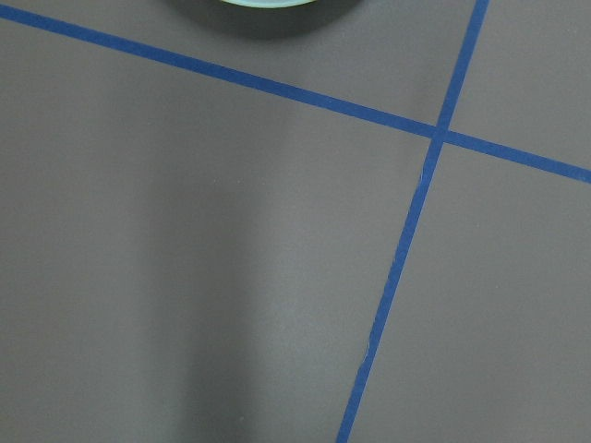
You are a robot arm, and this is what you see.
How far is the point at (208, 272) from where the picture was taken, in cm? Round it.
37cm.
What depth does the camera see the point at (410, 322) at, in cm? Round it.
37cm.
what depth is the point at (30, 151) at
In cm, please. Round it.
35cm.
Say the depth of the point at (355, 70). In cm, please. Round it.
34cm.
